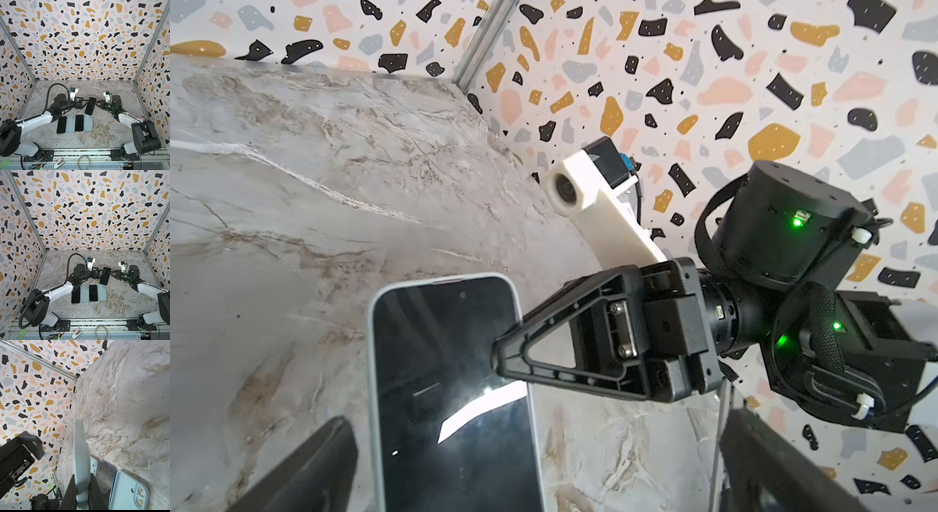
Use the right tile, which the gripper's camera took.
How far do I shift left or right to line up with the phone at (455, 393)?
Left by 0.036 m.
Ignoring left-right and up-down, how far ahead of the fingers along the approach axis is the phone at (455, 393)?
About 0.059 m.
